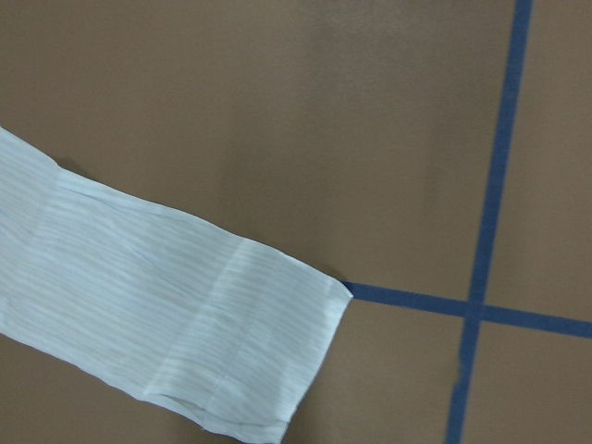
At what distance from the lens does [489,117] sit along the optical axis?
0.256m

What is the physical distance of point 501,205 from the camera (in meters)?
0.257

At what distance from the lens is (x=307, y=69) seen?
264 mm

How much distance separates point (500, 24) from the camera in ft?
0.837

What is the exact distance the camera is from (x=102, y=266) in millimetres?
275

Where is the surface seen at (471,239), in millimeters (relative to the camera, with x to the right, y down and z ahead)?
(105, 11, 258)

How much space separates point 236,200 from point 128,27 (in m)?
0.131

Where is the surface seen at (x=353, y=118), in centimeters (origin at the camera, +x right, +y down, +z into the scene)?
(3.5, -6.2, 26.2)

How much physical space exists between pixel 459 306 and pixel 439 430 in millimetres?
77

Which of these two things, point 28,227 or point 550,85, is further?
point 28,227

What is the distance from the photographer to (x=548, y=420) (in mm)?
257

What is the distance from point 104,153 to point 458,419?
10.90 inches

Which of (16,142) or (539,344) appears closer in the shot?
(539,344)

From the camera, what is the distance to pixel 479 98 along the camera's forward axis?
0.257 m

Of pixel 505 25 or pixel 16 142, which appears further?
pixel 16 142

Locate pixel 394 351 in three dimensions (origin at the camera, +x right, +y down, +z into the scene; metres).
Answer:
(0.060, 0.081, 0.263)

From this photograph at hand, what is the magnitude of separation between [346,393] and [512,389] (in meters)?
0.100

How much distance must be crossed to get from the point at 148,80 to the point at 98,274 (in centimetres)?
12.8

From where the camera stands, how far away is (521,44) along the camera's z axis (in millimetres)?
254

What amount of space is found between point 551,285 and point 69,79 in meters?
0.327

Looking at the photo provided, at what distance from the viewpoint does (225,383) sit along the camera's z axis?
10.63 inches
